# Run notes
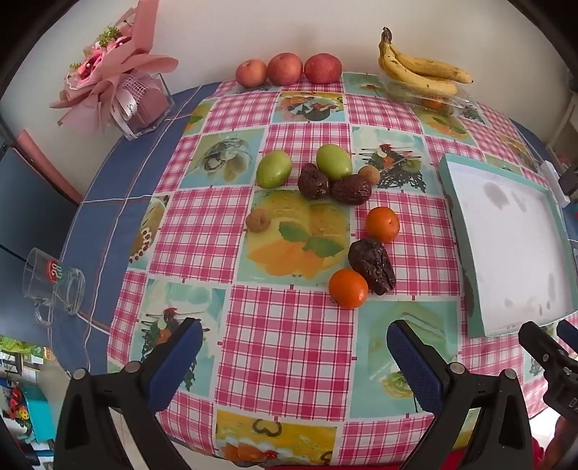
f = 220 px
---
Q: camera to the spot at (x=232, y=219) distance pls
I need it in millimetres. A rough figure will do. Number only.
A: 246
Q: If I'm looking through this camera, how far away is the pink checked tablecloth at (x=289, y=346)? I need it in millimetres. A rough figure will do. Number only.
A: 187
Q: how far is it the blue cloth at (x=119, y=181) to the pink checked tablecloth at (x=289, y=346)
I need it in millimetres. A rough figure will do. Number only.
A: 420
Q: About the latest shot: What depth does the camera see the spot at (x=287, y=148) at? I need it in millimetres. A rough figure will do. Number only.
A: 277
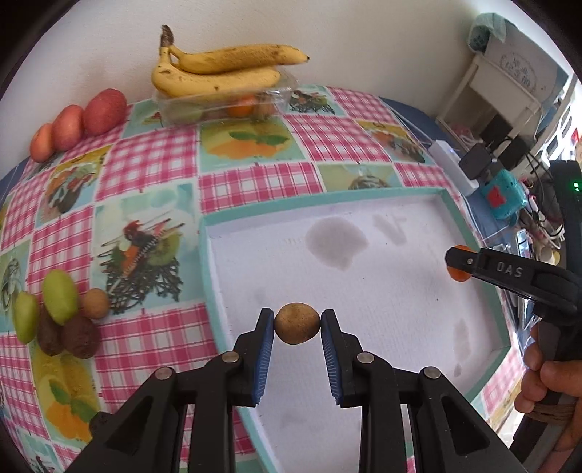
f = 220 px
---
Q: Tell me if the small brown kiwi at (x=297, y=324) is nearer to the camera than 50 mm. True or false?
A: false
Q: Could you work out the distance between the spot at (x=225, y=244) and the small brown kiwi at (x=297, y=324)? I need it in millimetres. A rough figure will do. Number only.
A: 93
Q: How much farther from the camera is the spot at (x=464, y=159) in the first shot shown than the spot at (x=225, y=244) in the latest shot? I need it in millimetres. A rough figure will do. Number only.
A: 42
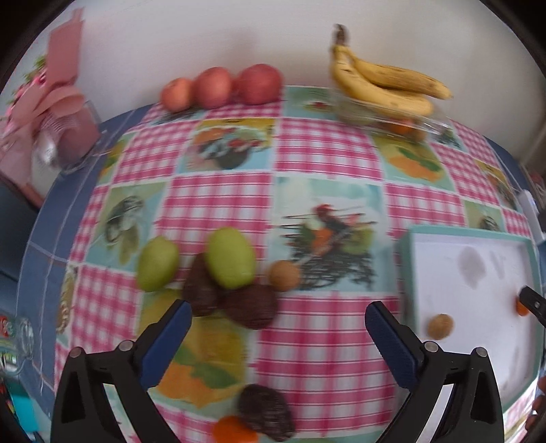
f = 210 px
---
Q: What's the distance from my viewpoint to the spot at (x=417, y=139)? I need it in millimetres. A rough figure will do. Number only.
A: 232
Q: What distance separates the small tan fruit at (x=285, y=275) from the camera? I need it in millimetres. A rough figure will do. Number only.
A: 153
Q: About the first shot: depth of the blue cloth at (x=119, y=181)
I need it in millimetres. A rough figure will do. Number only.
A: 315
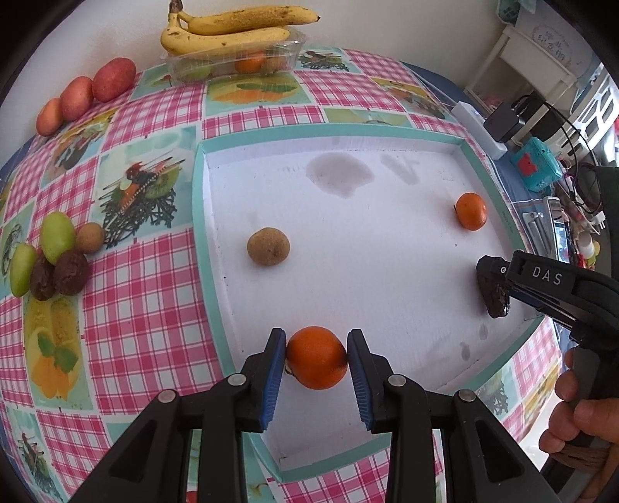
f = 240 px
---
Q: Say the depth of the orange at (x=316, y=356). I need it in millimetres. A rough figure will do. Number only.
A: 107
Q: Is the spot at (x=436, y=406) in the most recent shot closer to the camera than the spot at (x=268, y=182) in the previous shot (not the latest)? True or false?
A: true
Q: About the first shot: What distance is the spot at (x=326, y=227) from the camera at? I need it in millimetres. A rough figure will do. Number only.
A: 229
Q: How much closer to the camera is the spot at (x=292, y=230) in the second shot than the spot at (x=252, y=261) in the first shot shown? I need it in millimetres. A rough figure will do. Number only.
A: 32
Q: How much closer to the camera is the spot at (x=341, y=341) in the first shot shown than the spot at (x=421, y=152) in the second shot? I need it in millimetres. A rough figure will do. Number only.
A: 121
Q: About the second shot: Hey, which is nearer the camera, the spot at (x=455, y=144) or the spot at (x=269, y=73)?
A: spot at (x=269, y=73)
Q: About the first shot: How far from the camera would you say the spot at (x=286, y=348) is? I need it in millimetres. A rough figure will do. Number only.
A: 187
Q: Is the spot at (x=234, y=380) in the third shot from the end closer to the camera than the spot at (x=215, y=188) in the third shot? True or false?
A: true
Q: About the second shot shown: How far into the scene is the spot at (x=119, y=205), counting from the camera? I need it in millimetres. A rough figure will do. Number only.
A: 165
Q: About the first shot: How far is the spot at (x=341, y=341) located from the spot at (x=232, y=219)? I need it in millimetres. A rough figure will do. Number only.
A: 174
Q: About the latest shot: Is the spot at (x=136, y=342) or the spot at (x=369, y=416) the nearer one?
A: spot at (x=369, y=416)
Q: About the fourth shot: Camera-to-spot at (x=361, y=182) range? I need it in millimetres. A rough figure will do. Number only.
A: 187
